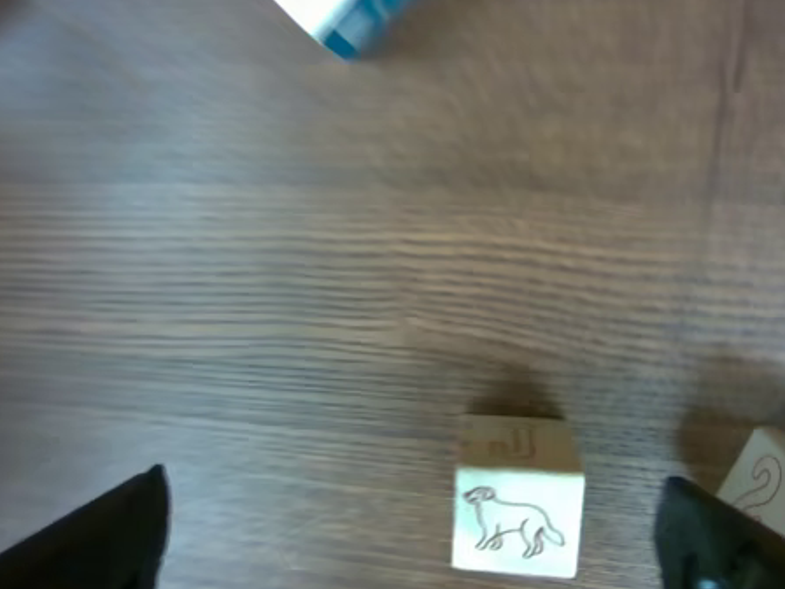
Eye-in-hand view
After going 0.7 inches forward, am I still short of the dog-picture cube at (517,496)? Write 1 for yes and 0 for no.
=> 1
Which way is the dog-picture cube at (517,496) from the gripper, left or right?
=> Right
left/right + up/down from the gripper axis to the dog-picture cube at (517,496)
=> 1.0 inches to the right, 1.1 inches down
